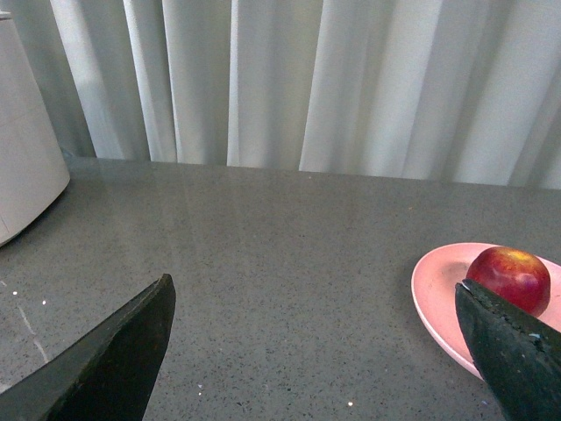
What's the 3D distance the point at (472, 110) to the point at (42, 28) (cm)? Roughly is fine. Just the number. 83
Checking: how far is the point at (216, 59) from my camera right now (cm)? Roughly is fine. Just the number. 65
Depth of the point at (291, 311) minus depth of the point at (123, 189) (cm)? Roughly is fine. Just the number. -26
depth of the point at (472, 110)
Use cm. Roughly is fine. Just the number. 64
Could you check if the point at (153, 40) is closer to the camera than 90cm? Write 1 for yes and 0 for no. 1
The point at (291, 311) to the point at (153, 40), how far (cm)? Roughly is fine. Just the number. 53
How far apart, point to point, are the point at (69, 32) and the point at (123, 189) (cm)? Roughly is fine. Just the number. 30
